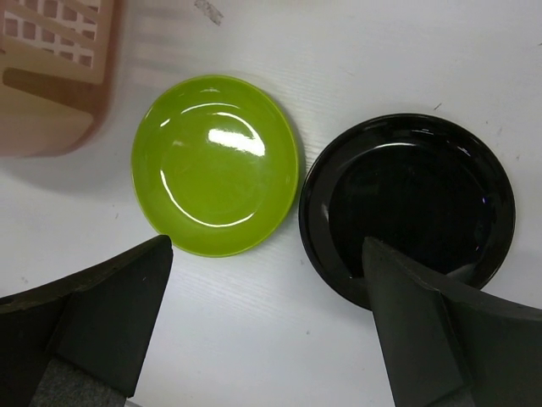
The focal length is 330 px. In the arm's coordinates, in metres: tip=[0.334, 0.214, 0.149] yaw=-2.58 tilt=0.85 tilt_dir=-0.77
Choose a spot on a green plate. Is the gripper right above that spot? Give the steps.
Green plate: at (215, 160)
Where the gripper would land: (310, 218)
Offset right in the picture: about -0.083 m
Offset up in the picture: about 0.048 m
Picture right, in the arm's axes = (cos(yaw), sin(yaw)) = (cos(-2.58), sin(-2.58)) = (-0.846, -0.533)
Picture up, in the arm's axes = (-sin(yaw), cos(yaw)) = (0.533, -0.846)
Move = offset right * picture right + offset up * picture up = -0.083 * (-0.846, -0.533) + 0.048 * (0.533, -0.846) = (0.096, 0.004) m
Goal = tip + move = (0.334, 0.214) + (0.096, 0.004) = (0.430, 0.218) m
Distance to move = sqrt(0.096^2 + 0.004^2) = 0.096 m
Lined up (within 0.02 m)? 0.096 >= 0.02, so no
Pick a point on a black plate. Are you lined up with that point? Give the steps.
Black plate: at (409, 181)
Where the gripper would land: (310, 218)
Offset right in the picture: about 0.073 m
Offset up in the picture: about 0.030 m
Picture right, in the arm's axes = (cos(yaw), sin(yaw)) = (cos(-2.58), sin(-2.58)) = (-0.846, -0.533)
Picture up, in the arm's axes = (-sin(yaw), cos(yaw)) = (0.533, -0.846)
Move = offset right * picture right + offset up * picture up = 0.073 * (-0.846, -0.533) + 0.030 * (0.533, -0.846) = (-0.046, -0.064) m
Goal = tip + move = (0.334, 0.214) + (-0.046, -0.064) = (0.288, 0.150) m
Distance to move = sqrt((-0.046)^2 + (-0.064)^2) = 0.079 m
Lined up (within 0.02 m)? 0.079 >= 0.02, so no
